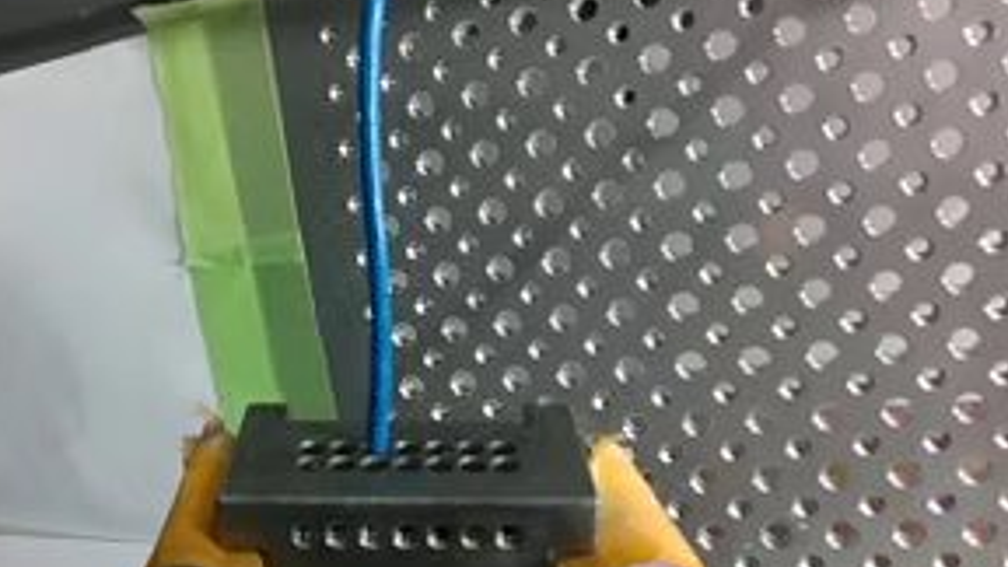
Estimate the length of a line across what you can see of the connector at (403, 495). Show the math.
Actual size ≈ 4.0 cm
Endpoints: (222, 495), (593, 495)
Size in pixels = 593 - 222 = 371 px
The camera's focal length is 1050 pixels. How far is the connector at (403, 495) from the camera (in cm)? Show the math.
Distance = focal length × actual size / size in pixels = 1050 × 4.0 / 371 = 11.3 cm
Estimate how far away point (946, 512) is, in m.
0.33
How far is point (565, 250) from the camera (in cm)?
35.8
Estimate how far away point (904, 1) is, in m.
0.31
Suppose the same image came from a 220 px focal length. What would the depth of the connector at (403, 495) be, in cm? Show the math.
Distance = focal length × actual size / size in pixels = 220 × 4.0 / 371 = 2.4 cm
